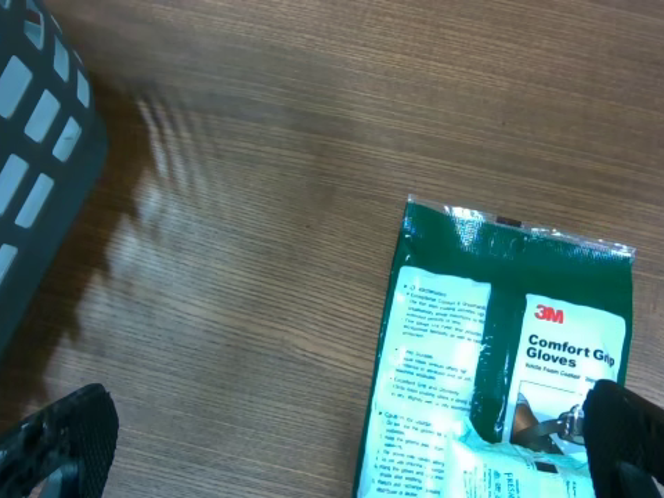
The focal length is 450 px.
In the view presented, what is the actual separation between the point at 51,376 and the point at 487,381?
0.780 feet

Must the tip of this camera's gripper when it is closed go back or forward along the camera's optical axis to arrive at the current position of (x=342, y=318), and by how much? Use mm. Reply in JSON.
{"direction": "forward", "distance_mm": 162}

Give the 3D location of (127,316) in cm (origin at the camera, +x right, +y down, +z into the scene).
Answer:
(-11.6, 3.8, 26.0)

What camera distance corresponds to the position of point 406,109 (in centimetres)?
28.7

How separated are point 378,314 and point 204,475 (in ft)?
0.415

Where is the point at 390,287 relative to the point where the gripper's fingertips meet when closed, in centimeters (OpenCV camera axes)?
(3.0, -1.3, 15.7)

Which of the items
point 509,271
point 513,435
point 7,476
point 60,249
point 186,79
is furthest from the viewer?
point 186,79

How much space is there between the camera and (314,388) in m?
0.249

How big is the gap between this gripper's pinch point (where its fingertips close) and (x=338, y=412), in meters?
0.160

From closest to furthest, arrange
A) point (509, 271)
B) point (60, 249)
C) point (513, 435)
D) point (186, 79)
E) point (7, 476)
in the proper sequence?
point (7, 476)
point (513, 435)
point (509, 271)
point (60, 249)
point (186, 79)

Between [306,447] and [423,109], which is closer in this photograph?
[306,447]

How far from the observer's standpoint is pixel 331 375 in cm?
25.0

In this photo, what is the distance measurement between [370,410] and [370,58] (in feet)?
0.718

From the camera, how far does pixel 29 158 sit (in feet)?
0.716

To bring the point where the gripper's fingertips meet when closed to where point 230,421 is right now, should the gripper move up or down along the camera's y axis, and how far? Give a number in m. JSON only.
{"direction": "down", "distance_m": 0.060}

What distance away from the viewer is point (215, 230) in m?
0.270

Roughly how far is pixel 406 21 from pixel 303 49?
72mm

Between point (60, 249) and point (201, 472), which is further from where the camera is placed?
point (60, 249)

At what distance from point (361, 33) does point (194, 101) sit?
119 millimetres

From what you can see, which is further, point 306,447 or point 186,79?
point 186,79

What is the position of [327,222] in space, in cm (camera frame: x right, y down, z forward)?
(-0.3, -1.6, 27.1)

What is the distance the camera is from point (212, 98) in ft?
0.952

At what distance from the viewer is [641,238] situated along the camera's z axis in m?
0.264

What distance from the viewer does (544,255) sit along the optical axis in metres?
0.255

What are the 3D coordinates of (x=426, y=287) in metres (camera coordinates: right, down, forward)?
(0.053, 0.021, 0.247)

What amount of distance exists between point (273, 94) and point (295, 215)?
0.270ft

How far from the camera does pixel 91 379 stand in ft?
0.828
